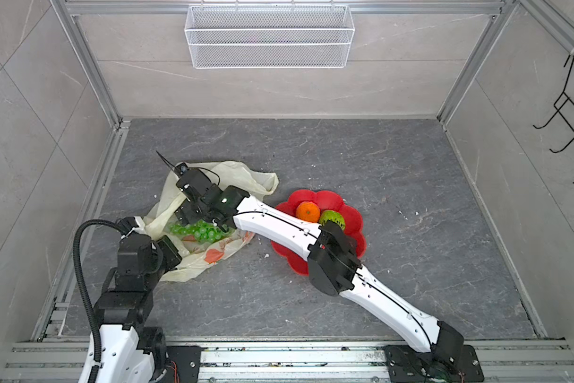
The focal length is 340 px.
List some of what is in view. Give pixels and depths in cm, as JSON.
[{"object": "aluminium frame rail", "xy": [121, 126], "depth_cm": 124.3}]
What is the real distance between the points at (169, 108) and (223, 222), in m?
0.65
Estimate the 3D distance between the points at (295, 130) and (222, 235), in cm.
46.1
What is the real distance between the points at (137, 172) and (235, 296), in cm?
50.0
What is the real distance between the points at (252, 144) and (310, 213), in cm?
33.5
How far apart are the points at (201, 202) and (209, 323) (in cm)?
30.0
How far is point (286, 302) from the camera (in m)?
0.84
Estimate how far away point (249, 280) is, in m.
0.87
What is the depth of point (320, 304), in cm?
83.8
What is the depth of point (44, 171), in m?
0.88
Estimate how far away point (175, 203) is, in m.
0.84
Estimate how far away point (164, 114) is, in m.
1.26
